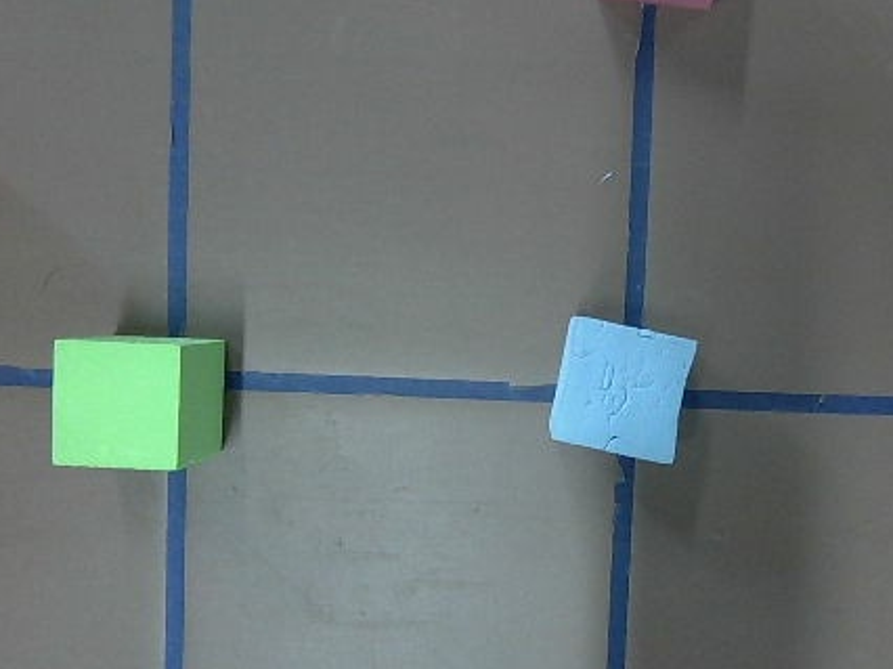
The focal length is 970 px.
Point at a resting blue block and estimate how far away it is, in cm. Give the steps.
Position in the image: (623, 374)
Edge pixels: (609, 452), (634, 329)
Apparent span = sqrt((634 - 609)^2 + (452 - 329)^2) = 126 px
Actual span: about 6.1 cm
Distance = focal length * actual span / apparent span = 970 * 6.1 / 126 = 47.0 cm
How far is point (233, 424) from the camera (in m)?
0.521
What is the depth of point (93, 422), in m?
0.460
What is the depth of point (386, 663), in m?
0.530
